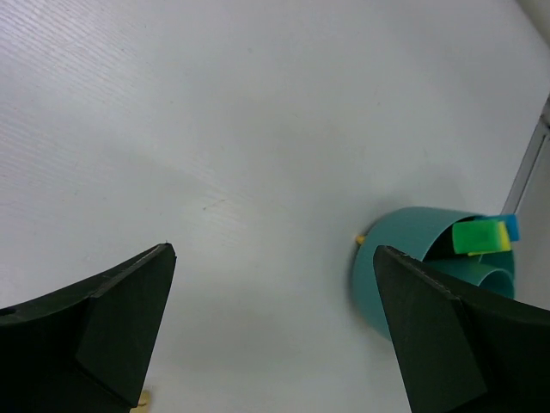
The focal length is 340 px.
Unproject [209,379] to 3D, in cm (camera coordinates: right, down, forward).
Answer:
(-5.8, 16.0, 31.0)

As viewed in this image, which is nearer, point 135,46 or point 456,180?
point 135,46

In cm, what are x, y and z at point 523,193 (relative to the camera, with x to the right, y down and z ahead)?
(39.0, -1.8, 51.9)

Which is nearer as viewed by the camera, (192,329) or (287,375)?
(192,329)

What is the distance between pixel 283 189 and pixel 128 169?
135 mm

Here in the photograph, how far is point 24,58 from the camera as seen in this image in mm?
224

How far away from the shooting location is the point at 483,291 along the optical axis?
91 millimetres

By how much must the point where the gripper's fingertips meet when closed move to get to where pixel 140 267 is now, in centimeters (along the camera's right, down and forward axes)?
(-4.5, 0.0, -3.4)

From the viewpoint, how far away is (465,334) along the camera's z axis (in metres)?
0.078

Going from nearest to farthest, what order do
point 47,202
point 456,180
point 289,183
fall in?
point 47,202 < point 289,183 < point 456,180

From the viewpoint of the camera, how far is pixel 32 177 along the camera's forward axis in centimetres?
23.4

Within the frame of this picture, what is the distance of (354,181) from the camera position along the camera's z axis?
1.157 ft

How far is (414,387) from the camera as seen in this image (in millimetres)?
106

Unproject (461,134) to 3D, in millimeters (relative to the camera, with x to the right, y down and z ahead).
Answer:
(234, -86, 413)

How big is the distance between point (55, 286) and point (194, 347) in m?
0.124

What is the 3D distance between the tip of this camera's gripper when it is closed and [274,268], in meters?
0.180

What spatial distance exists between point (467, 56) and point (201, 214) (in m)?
0.366

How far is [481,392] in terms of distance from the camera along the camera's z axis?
0.072 metres

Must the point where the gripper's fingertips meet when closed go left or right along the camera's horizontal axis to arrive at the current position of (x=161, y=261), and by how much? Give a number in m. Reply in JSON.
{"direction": "left", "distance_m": 0.045}

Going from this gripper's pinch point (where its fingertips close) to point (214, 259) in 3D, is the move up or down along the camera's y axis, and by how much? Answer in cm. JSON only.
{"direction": "down", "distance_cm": 2.7}

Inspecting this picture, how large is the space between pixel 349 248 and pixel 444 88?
22.0cm

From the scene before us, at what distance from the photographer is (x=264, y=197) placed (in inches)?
12.25

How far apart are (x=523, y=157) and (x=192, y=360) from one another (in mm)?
511

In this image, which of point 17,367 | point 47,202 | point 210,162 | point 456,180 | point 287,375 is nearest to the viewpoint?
point 17,367

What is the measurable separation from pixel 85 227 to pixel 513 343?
0.265 meters

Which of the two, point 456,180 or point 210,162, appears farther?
point 456,180

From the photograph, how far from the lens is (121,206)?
26.1 centimetres
